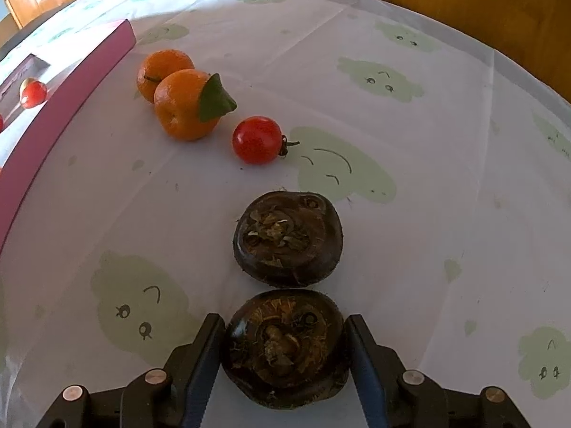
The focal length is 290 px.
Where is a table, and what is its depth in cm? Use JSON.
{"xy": [479, 149], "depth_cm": 16.2}
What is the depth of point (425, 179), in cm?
15.2
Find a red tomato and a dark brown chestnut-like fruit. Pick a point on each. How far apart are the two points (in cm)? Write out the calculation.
Red tomato: at (257, 140), depth ≈ 13.7 cm
Dark brown chestnut-like fruit: at (284, 348), depth ≈ 9.4 cm
Gap in the image plane ≈ 8.7 cm
Depth gap = 13.7 - 9.4 = 4.3 cm
Straight-line distance = sqrt(gap in the image plane^2 + depth gap^2) = sqrt(8.7^2 + 4.3^2) = 9.7 cm
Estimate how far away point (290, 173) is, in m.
0.15
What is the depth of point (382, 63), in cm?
19.3
